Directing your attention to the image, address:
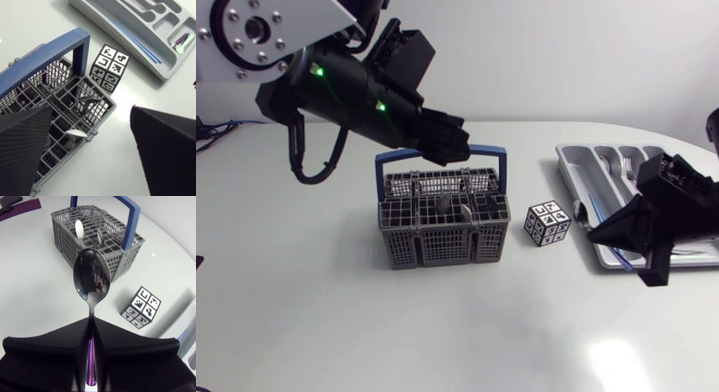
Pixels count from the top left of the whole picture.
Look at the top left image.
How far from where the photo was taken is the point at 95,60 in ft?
1.239

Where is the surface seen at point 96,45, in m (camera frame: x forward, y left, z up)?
(0.473, 0.003, 0.125)

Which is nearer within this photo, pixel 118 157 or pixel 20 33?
pixel 118 157

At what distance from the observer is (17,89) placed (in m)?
0.258

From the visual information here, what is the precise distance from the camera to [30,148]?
0.278 feet

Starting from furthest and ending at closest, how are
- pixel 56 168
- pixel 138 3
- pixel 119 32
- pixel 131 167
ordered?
1. pixel 138 3
2. pixel 119 32
3. pixel 131 167
4. pixel 56 168

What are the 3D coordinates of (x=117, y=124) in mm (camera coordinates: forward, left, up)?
(396, -38, -52)

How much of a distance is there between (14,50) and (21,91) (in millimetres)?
208

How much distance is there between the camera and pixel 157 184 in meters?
0.081

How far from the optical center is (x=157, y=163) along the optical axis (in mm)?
80

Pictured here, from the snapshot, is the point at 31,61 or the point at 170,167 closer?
the point at 170,167

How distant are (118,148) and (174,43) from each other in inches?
13.00

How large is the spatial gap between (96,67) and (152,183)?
0.308 metres

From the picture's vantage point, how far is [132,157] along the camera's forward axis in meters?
0.372

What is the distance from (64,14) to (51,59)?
14.58 inches

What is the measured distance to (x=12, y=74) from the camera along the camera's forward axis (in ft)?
0.520

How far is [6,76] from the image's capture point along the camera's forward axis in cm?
15.6

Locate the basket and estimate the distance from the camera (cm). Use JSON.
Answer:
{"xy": [54, 96], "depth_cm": 26.5}
